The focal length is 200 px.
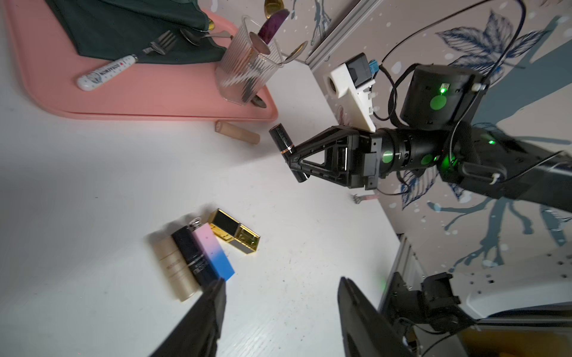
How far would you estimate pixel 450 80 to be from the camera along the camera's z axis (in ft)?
0.70

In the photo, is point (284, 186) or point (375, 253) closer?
point (284, 186)

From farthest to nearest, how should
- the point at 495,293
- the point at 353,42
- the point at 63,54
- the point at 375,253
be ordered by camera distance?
the point at 353,42, the point at 375,253, the point at 495,293, the point at 63,54

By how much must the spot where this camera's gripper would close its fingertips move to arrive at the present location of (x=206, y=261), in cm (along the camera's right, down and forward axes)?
(-8.9, 4.5, 13.9)

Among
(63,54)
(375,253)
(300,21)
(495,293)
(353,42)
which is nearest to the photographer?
(63,54)

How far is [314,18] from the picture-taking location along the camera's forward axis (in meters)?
0.69

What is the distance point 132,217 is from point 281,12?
0.28m

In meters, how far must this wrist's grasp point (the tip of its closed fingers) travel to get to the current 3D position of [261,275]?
0.22

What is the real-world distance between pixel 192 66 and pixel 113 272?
0.32 metres

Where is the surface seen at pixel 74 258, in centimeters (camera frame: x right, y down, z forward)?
(-18.5, 7.0, 17.9)

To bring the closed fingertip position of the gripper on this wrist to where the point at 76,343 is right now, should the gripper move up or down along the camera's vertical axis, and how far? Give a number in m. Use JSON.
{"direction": "down", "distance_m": 0.077}

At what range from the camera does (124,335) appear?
18.1 centimetres

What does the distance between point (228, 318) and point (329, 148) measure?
0.24 metres

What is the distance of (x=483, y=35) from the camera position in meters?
0.54

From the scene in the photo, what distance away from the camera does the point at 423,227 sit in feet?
2.36

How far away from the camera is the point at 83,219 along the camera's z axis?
193 mm

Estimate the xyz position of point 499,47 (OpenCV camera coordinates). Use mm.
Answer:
(571, -313, 527)

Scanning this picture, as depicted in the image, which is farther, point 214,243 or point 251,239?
point 251,239

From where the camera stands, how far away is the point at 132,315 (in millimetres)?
189

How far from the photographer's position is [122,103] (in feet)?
0.84

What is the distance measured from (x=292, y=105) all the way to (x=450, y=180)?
1.359 feet

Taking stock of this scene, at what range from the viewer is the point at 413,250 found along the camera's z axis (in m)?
0.75

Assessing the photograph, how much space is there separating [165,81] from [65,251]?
24.3 centimetres

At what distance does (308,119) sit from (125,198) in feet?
1.61

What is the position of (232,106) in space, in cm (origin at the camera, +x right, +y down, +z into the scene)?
(-9.8, -12.5, 39.4)

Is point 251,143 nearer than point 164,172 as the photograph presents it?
No

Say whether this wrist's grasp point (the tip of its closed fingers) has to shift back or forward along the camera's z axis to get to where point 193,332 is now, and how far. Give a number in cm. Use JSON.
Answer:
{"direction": "back", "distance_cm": 3.1}
